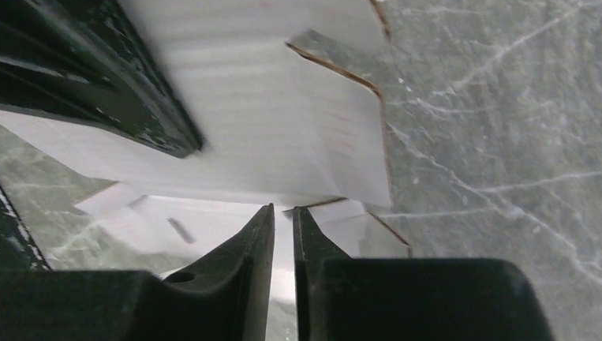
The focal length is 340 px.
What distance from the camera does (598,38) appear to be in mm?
309

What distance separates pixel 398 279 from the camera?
1.31 inches

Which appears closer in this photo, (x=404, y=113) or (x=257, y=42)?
(x=257, y=42)

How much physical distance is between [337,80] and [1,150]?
1.114 ft

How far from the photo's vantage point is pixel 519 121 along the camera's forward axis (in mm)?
320

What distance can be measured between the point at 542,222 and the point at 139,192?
0.369m

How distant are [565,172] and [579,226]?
0.202 ft

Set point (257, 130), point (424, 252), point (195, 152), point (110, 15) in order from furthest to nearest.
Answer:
point (424, 252) → point (195, 152) → point (257, 130) → point (110, 15)

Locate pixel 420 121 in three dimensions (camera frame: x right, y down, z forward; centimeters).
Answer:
(10.9, -4.4, 31.2)

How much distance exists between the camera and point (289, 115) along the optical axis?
0.312ft

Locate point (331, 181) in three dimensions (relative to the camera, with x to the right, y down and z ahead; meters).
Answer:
(0.011, 0.004, 0.123)

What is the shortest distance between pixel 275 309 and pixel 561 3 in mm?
384

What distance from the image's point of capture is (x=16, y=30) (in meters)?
0.074

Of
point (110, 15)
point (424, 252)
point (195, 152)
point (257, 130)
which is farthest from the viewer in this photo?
point (424, 252)

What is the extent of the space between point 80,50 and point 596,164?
1.402 ft

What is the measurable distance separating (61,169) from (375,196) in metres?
0.296

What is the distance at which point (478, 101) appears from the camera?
0.313 metres

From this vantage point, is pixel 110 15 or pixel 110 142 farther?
pixel 110 142

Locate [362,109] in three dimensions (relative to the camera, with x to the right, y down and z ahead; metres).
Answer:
(0.014, -0.014, 0.081)

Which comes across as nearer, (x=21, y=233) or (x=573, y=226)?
(x=21, y=233)

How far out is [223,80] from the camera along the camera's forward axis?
0.292ft

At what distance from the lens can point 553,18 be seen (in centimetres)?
30.2

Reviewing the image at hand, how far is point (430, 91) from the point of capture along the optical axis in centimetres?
30.7
